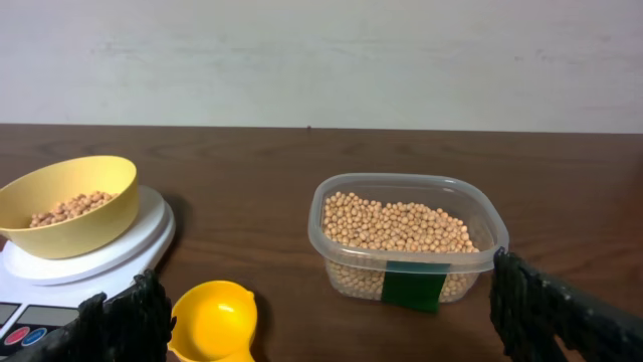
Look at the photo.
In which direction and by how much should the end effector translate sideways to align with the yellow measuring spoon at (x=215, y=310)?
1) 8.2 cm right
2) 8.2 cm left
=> 2
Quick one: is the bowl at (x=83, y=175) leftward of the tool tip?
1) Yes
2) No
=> 1
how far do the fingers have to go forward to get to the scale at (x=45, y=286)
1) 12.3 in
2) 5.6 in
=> 2
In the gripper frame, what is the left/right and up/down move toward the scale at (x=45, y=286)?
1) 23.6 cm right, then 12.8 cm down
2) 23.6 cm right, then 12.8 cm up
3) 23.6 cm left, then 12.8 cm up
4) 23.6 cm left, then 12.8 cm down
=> 4
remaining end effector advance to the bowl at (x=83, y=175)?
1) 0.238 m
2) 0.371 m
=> 1
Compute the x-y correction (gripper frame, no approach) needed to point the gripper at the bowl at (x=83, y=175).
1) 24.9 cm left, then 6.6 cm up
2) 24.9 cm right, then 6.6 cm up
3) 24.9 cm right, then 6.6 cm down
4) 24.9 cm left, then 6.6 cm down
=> 4
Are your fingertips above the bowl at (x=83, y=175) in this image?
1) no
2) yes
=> 1
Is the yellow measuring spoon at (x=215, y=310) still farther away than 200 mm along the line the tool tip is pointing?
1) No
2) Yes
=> 1
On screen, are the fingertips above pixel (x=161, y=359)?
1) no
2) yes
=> 2
